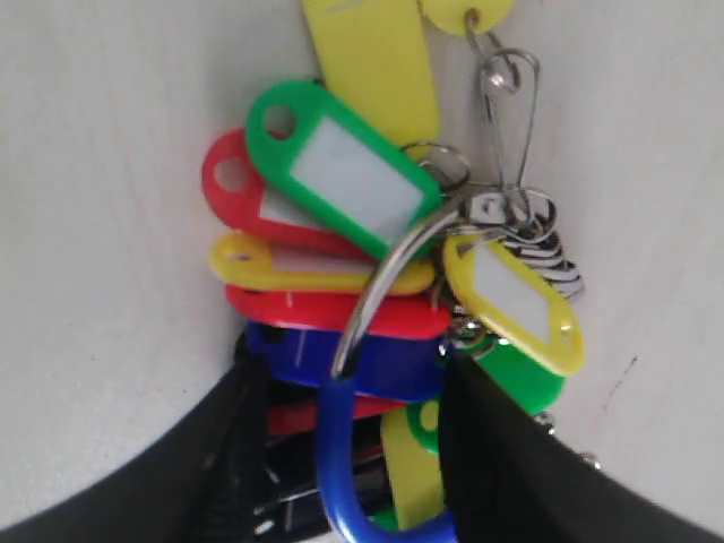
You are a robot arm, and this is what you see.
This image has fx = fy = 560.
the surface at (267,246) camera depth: 0.114m
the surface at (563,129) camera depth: 0.136m
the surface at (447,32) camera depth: 0.115m
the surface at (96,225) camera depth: 0.109m
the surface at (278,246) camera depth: 0.114m
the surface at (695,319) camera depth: 0.188m
